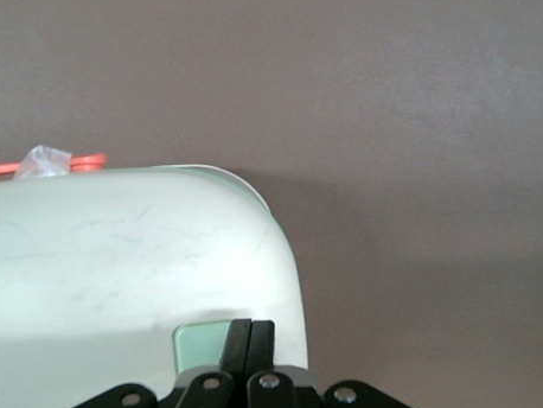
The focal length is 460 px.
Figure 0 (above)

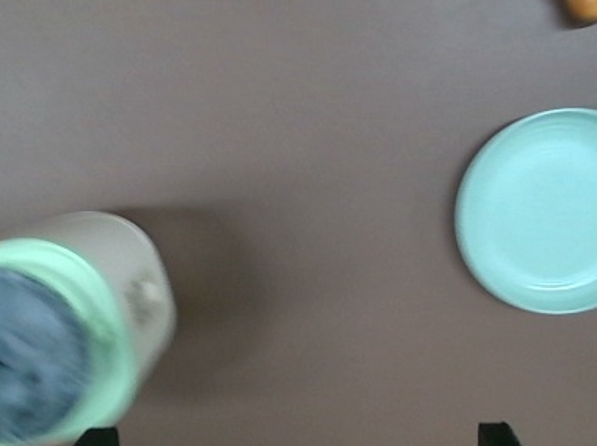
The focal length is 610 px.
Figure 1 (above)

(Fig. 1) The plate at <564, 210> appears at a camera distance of 22.2 inches.
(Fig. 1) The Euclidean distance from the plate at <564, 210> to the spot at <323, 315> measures 10.2 inches.
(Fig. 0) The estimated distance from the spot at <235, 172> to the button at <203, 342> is 7.5 inches.
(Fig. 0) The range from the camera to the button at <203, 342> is 6.9 inches.
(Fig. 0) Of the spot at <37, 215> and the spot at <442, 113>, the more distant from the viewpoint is the spot at <442, 113>.
